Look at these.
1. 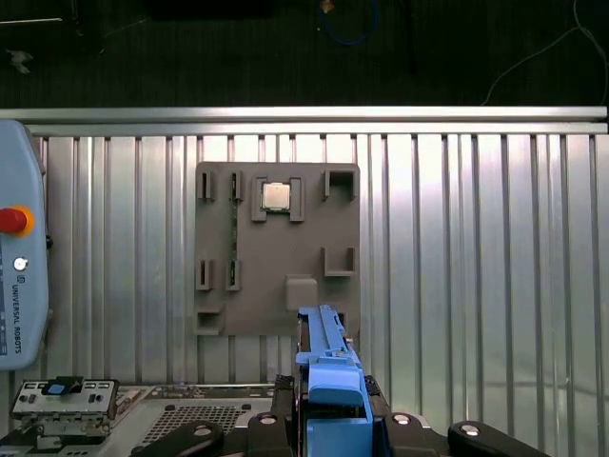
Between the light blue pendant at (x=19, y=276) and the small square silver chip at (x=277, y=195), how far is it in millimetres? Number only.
313
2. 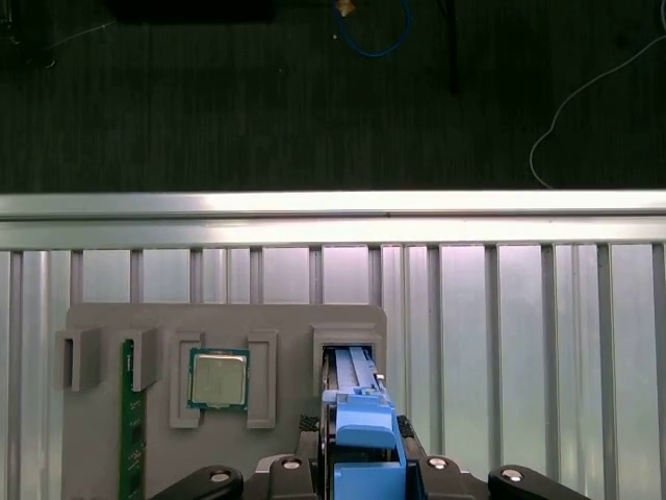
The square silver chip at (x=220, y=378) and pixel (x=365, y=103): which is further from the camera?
pixel (x=365, y=103)
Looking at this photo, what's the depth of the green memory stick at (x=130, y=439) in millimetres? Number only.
243
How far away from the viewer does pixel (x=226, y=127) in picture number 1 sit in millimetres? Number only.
481
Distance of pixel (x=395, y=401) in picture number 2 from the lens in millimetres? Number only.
274
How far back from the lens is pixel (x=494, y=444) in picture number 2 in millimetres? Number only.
275
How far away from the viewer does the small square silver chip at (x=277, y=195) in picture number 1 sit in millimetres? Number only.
460
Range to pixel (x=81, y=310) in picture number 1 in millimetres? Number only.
472
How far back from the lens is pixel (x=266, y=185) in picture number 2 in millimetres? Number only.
1098
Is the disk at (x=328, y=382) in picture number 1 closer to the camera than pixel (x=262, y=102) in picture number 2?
yes
